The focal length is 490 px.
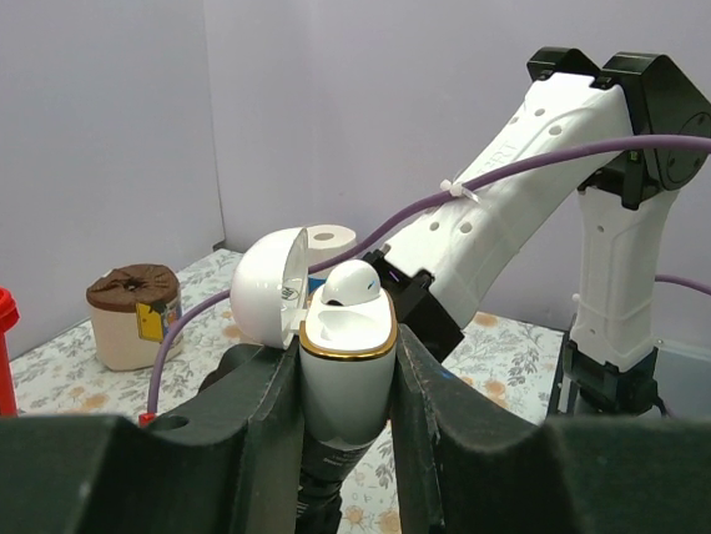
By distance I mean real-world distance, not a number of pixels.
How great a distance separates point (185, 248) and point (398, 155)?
0.48 m

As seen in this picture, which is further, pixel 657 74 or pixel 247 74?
pixel 247 74

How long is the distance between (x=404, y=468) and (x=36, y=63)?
0.81 meters

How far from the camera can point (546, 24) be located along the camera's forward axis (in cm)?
68.2

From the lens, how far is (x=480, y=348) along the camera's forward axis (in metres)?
0.75

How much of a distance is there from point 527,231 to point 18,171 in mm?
703

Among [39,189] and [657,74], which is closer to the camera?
[657,74]

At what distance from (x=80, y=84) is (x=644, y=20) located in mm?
804

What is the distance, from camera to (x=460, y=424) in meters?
0.07

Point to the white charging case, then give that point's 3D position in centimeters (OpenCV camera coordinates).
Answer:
(348, 368), at (-0.1, 2.2, 10.4)

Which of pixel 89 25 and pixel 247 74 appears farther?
pixel 247 74

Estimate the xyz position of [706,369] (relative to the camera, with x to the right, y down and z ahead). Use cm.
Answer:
(51.8, 15.2, 71.3)

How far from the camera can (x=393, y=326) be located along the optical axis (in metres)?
0.12

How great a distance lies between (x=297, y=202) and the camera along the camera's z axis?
0.99 m

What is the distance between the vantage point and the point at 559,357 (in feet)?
2.40

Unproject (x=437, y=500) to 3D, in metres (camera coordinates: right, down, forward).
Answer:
(0.011, 0.032, 0.066)

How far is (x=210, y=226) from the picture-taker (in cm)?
107.0

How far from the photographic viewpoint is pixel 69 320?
80.4 centimetres
